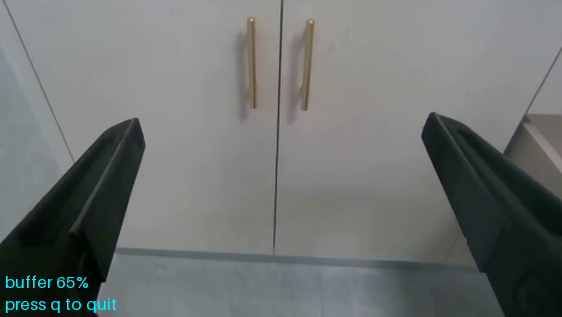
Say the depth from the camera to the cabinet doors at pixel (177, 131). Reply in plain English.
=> The cabinet doors at pixel (177, 131) sit about 67.9cm away.
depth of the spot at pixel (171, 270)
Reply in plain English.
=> 101.5cm or so.
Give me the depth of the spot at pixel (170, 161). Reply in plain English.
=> Depth: 73.2cm.
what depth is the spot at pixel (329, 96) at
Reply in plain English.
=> It's roughly 62.5cm from the lens.
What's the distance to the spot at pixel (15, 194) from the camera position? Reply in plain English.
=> 62.6cm, roughly.
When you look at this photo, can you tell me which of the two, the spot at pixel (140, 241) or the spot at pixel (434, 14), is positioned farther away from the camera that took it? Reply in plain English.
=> The spot at pixel (140, 241) is deeper.
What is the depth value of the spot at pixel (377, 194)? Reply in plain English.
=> The depth is 78.4cm.
